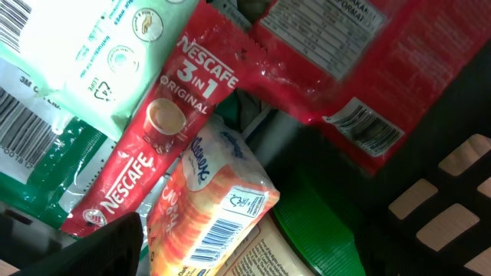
Is 'go left' good advice for getting the gripper to the barcode at x=14, y=22, judging by the camera view?
[A] yes [B] no
A

In a swap of the barcode at x=14, y=22 and the red pouch at x=215, y=54, is the red pouch at x=215, y=54's trip across the image toward the left or right?
[A] left [B] right
A

